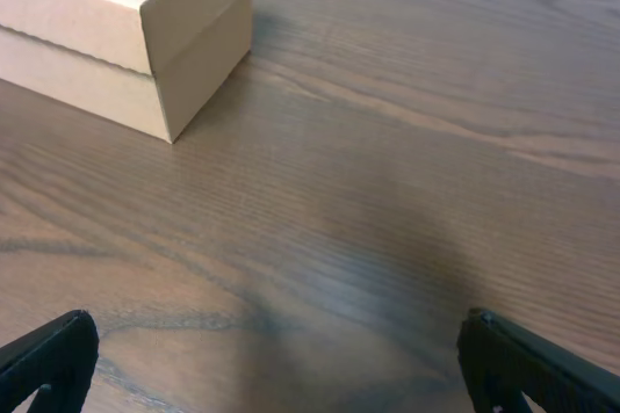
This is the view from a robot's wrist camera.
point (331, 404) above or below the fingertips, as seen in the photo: below
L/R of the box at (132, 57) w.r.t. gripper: left
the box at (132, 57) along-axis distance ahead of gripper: 15 cm
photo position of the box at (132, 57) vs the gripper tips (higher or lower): higher
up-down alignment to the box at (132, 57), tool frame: up: 6 cm
